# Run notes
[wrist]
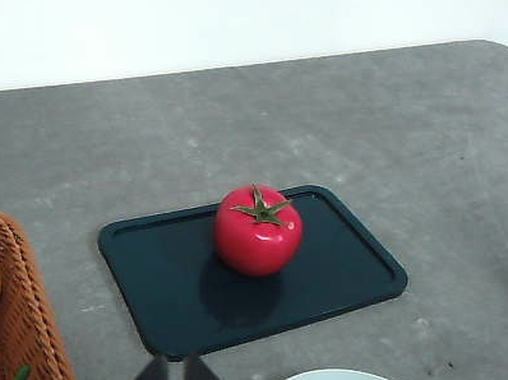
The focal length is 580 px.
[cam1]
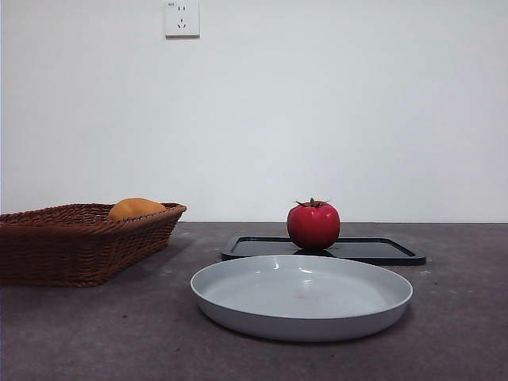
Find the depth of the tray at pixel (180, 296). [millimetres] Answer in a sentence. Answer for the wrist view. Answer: The depth is 506 millimeters.
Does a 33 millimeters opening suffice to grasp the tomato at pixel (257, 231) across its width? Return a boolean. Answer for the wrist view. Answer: False
